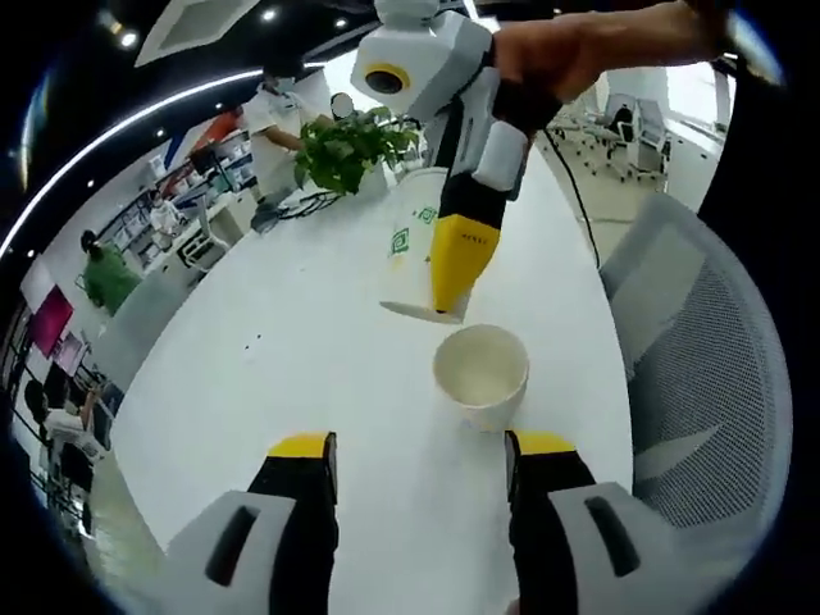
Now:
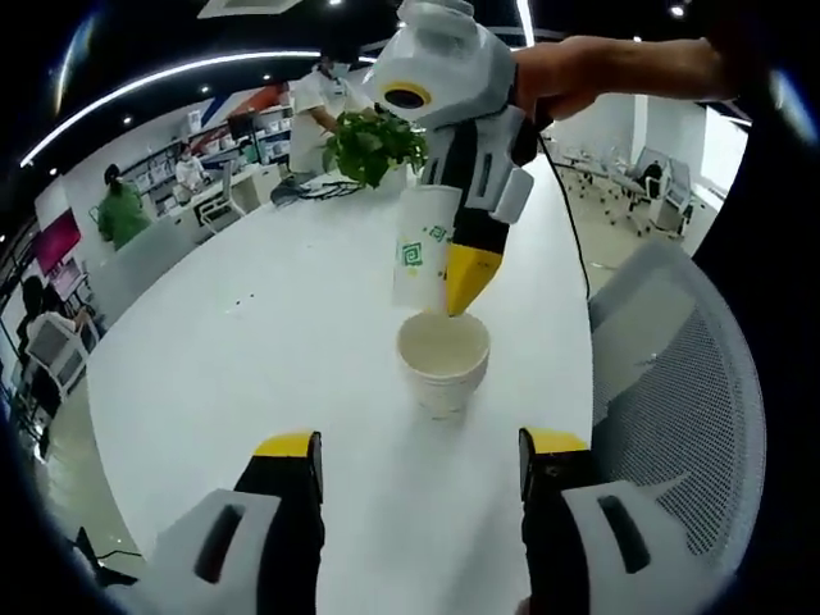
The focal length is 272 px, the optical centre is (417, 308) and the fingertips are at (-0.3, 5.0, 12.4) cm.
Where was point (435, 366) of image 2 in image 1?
[467, 379]
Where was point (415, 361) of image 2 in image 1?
[446, 379]
